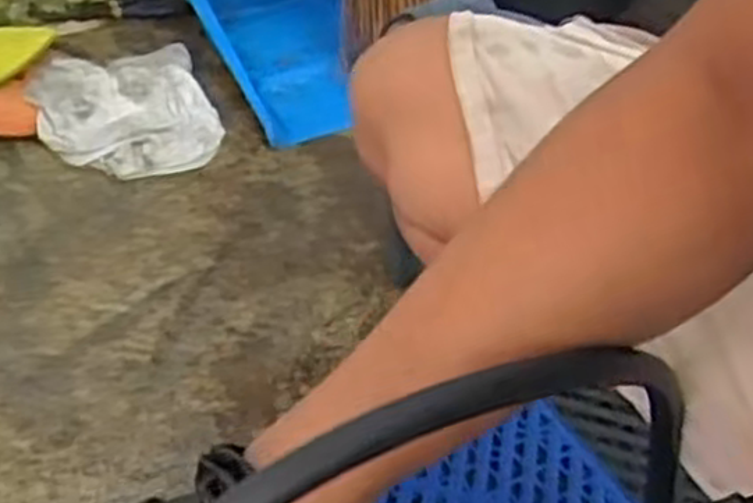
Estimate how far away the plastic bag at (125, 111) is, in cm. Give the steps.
Opposite edges: (36, 129), (225, 129)
Physical size ~ 18.6 cm
Size in pixels = 225 - 36 = 189 px
Focal length ~ 1010 px
Distance = focal length * physical size / size in pixels = 1010 * 18.6 / 189 = 99.4 cm
